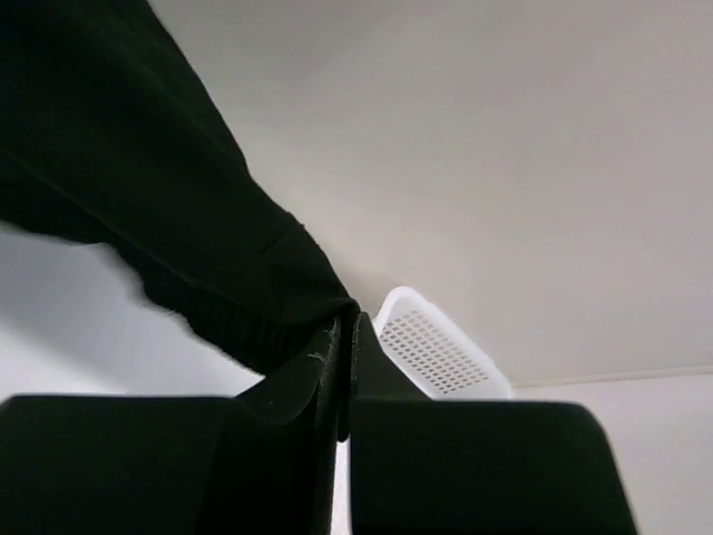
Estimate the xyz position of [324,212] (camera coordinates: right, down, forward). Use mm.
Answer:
(-48, -60, 503)

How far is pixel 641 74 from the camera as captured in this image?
0.266 meters

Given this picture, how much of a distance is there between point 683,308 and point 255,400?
1.482ft

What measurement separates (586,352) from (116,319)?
514 mm

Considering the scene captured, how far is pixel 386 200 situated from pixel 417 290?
0.492 feet

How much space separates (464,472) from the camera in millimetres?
31

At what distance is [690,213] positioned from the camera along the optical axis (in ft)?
1.066

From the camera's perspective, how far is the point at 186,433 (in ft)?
0.107

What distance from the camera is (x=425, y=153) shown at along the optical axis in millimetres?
381

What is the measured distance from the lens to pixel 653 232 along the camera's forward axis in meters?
0.350

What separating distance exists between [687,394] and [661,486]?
10.3cm

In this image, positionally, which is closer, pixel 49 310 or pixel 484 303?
pixel 49 310

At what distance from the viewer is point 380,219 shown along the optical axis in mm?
474

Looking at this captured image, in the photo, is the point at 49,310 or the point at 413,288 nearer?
the point at 49,310

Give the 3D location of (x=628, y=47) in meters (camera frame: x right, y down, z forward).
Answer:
(0.157, -0.129, 0.258)

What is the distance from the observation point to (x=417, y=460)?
3.1 cm

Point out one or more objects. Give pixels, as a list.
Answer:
- cloth (124,190)

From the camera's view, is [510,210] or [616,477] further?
[510,210]
